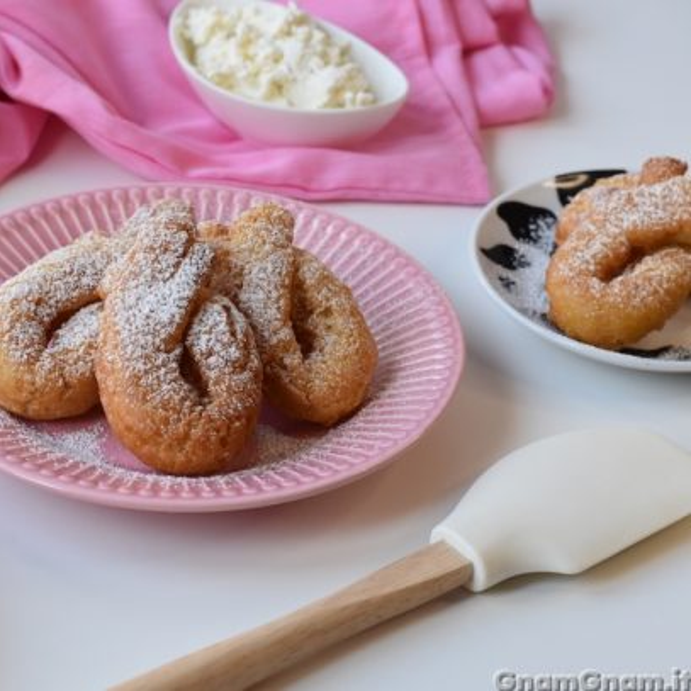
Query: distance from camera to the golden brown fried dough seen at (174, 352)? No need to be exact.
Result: 638 mm
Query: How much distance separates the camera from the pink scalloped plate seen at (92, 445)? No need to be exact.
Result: 655 mm
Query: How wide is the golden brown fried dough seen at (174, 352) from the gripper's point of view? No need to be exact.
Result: 53 mm
